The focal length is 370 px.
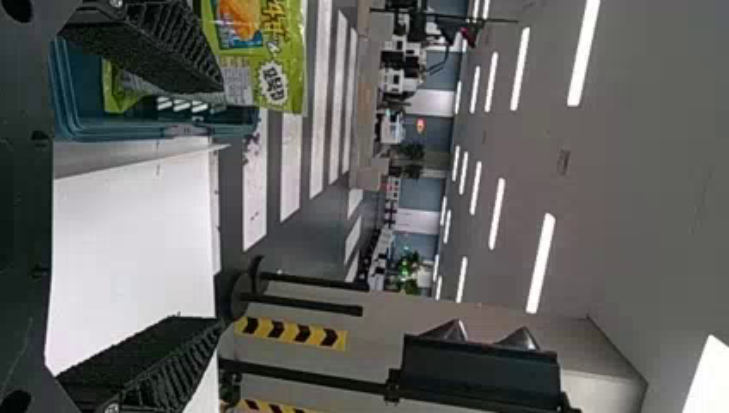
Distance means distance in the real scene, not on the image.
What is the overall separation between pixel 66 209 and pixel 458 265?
9912mm

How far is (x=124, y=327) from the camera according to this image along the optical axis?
518mm

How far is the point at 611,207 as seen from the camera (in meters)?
2.906

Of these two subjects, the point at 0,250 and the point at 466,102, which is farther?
the point at 466,102

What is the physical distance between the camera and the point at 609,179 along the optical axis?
2.968 metres

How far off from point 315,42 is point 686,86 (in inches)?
121.11

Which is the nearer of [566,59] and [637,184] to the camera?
[637,184]

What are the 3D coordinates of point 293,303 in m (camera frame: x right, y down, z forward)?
(-0.483, 0.669, 2.519)

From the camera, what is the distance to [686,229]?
2.097 metres

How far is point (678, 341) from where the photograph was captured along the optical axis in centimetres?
207.9

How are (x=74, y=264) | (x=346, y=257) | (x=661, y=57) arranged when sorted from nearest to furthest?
(x=74, y=264) → (x=661, y=57) → (x=346, y=257)

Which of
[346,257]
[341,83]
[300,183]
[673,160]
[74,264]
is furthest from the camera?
[346,257]

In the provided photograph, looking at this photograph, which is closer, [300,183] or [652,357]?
[652,357]

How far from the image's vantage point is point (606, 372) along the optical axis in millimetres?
2355

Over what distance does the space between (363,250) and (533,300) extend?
6639 millimetres

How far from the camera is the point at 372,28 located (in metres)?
6.274

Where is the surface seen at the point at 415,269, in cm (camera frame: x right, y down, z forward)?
(152.9, 195.4, 1130.6)

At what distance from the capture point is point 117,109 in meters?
0.444

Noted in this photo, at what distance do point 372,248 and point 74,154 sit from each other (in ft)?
36.348

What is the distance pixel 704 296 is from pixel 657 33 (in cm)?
180.3

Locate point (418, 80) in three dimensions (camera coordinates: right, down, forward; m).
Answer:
(1.398, -3.235, 9.650)

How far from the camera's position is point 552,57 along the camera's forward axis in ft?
15.056

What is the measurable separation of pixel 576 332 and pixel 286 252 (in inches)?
101.31
